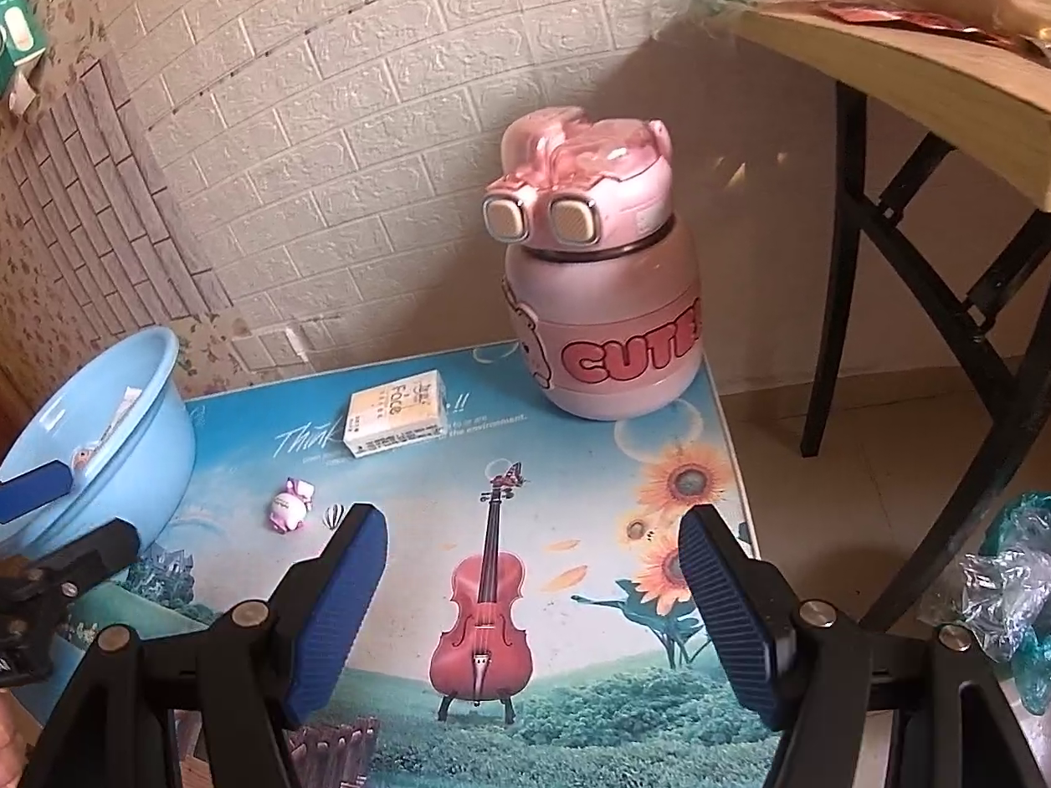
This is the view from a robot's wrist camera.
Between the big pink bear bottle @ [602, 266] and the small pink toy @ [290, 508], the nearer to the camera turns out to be the big pink bear bottle.
